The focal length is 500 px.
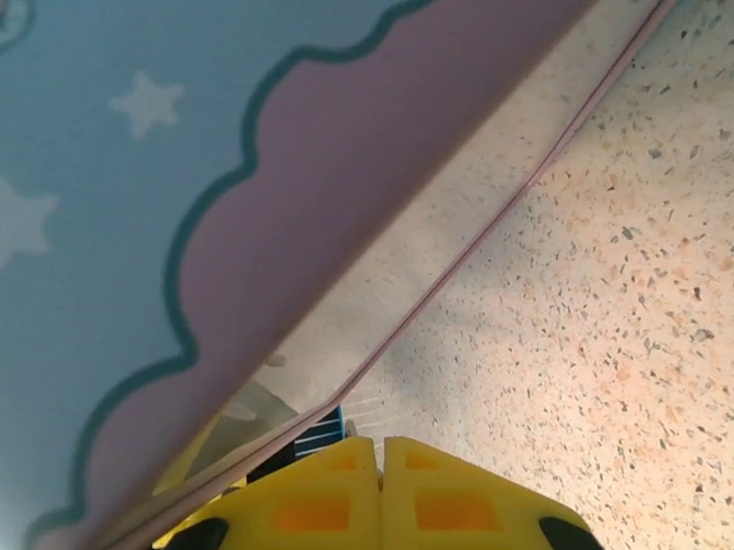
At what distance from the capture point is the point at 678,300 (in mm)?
145

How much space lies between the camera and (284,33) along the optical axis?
0.05 m

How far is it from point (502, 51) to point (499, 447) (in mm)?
239

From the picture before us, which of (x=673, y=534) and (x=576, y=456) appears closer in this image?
(x=673, y=534)

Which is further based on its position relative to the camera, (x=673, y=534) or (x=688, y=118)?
(x=673, y=534)

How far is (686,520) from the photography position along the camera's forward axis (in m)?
0.15

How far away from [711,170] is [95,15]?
0.14 m

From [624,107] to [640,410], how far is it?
9.9 centimetres

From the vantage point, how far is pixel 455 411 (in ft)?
1.02

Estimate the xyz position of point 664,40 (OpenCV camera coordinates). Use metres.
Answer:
(0.083, -0.065, 0.137)

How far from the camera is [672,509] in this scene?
6.19 inches

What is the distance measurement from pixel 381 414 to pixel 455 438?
169mm

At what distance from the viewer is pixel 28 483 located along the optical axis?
0.175 feet

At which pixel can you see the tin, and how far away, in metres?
[156, 158], 0.052 metres

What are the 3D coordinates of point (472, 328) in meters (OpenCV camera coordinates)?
(0.058, 0.029, 0.271)

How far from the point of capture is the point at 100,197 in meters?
0.05

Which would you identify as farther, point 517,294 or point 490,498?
point 517,294

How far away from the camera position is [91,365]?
0.175 ft
